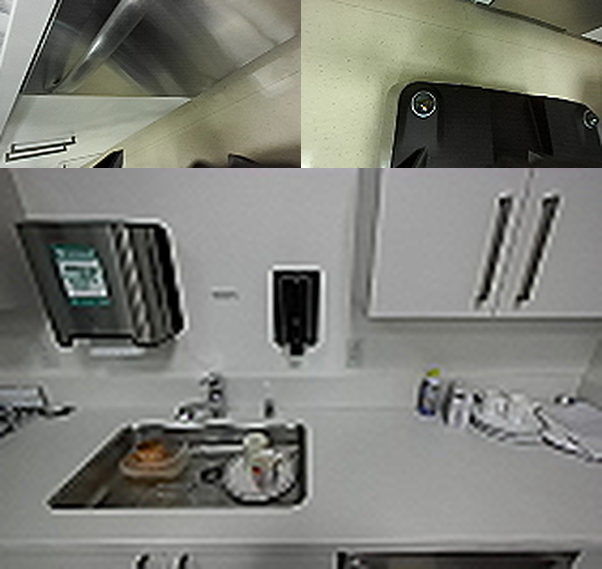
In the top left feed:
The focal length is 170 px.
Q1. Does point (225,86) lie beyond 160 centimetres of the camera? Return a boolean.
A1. false

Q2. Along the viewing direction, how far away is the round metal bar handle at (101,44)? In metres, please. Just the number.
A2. 0.24

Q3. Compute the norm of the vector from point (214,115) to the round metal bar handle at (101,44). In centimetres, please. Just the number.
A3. 78

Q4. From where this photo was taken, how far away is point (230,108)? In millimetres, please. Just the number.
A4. 824

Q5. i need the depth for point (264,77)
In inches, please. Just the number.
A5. 29

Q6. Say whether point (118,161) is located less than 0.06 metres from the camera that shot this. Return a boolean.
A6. false

